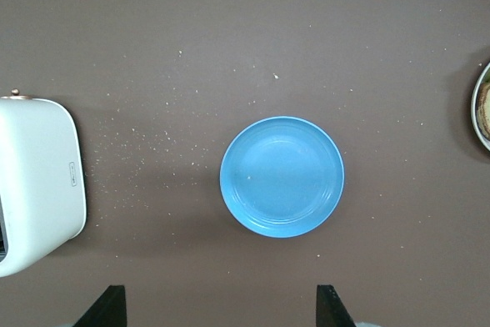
Compute the offset of the white toaster from the fingertips (where they meet when closed) in the camera frame, x right, y down, z forward, in cm.
(-25.2, -1.6, 22.9)

